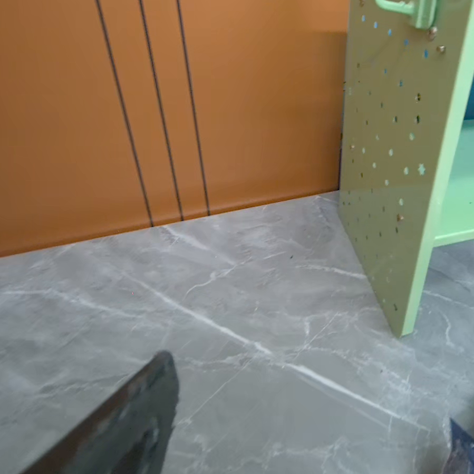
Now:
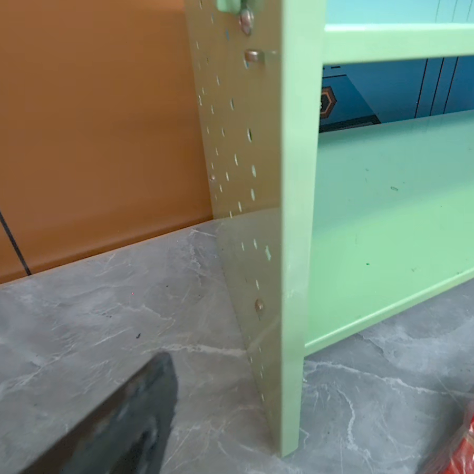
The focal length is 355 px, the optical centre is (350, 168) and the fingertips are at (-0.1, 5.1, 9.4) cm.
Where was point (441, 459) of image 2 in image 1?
out of view
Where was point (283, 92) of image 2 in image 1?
[459, 67]
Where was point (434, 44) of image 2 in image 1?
out of view
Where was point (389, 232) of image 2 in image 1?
out of view
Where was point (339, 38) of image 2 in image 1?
out of view
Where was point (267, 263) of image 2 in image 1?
[419, 178]
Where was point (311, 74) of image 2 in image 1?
[472, 58]
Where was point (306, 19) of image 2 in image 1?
out of view
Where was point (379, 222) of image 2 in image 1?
out of view
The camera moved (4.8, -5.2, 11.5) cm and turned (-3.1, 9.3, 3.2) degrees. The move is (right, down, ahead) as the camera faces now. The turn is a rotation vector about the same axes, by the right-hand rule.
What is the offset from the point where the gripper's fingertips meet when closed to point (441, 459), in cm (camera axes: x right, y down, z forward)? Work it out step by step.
Same point in image 1: out of view, so can't triangulate
Estimated depth ≈ 24.8 cm
Right of the camera ≈ 6.4 cm
Down from the camera ≈ 19.0 cm
Offset = (right, down, depth) − fingertips = (6.4, 19.0, 24.8) − (-0.1, 5.1, 9.4) = (6.5, 13.9, 15.4) cm
Between the fingers? no
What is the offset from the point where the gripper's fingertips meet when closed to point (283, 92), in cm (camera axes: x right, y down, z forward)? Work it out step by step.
Same point in image 1: (459, 67)
Lens distortion: small
With the camera's turn undone = (459, 67) rotated by (3.1, -9.3, -3.2) degrees = (394, 45)
Disparity in x = 394 − 283 = 111 px
Pixels from centre = 394 − 350 = 44 px
Depth = (focal length × move right − pixels from centre × move ahead) ÷ disparity = (355 × 4.8 − 44 × 11.5) ÷ 111 = (1704 − 506) ÷ 111 = 1198 ÷ 111 = 10.8 cm
Right of the camera = (x − centre x) × depth ÷ focal length = (283 − 350) × 10.8 ÷ 355 = -2.0 cm
Down from the camera = (y − centre y) × depth ÷ focal length = (92 − 168) × 10.8 ÷ 355 = -2.3 cm
Offset = (right, down, depth) − fingertips = (-2.0, -2.3, 10.8) − (-0.1, 5.1, 9.4) = (-1.9, -7.4, 1.4) cm
Between the fingers? no
